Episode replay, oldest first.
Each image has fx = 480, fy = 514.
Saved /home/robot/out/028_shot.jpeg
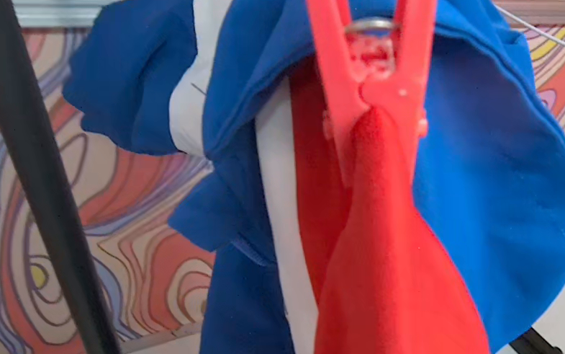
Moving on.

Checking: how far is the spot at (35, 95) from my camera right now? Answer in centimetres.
28.3 cm.

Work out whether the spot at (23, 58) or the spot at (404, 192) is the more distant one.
The spot at (23, 58).

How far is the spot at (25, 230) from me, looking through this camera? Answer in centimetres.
68.3 cm.

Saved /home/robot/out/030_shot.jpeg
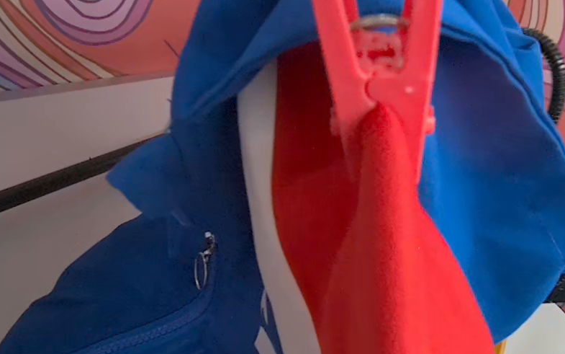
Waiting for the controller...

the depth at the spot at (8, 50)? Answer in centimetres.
72.6 cm.

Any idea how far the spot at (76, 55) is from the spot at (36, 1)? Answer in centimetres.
8.4 cm.

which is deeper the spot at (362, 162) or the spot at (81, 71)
The spot at (81, 71).

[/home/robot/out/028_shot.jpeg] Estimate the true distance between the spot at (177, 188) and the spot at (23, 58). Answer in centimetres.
45.4 cm.

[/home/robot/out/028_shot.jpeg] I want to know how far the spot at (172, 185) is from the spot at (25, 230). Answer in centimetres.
17.3 cm.

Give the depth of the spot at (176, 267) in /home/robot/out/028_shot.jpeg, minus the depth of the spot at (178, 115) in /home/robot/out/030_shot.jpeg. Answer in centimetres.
63.2 cm.

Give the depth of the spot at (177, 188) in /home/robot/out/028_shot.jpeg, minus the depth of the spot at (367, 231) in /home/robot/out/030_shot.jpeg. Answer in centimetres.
64.3 cm.

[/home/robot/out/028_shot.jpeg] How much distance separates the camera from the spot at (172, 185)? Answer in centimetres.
71.7 cm.

